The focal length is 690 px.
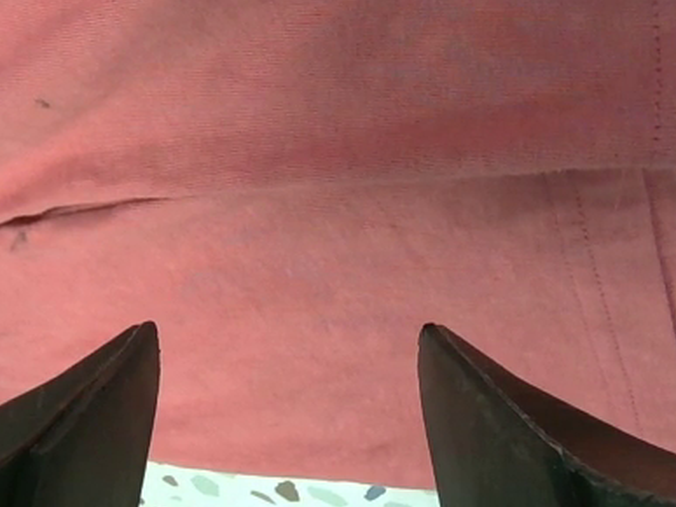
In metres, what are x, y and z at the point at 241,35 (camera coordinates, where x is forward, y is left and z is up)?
(0.152, 0.022, 0.048)

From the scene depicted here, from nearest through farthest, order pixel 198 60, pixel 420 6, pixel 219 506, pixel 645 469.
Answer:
pixel 645 469, pixel 420 6, pixel 198 60, pixel 219 506

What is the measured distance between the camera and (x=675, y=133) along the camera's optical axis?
138mm

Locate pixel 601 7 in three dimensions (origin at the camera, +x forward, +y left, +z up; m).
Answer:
(0.128, -0.048, 0.045)

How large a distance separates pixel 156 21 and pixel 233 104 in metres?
0.026

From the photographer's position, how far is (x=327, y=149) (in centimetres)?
16.4

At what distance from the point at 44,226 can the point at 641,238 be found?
0.564 feet

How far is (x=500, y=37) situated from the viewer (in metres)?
0.136

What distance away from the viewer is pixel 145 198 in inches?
7.65

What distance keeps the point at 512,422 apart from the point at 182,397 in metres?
0.196

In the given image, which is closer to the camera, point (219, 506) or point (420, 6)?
point (420, 6)

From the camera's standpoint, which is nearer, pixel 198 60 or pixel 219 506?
pixel 198 60

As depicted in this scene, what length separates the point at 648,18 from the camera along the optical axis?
4.99 inches

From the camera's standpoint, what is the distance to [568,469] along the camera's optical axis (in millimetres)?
74

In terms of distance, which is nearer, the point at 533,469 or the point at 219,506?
the point at 533,469

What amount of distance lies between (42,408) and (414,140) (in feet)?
0.317

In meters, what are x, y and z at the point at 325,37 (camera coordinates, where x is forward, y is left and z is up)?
(0.146, 0.003, 0.046)

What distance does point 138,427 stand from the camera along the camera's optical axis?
12.6cm

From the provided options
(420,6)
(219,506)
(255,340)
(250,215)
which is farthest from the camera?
(219,506)

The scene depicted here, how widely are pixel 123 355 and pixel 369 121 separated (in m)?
0.075

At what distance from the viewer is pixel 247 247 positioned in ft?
0.656

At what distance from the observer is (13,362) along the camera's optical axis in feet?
0.973

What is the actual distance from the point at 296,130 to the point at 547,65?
5.8 cm
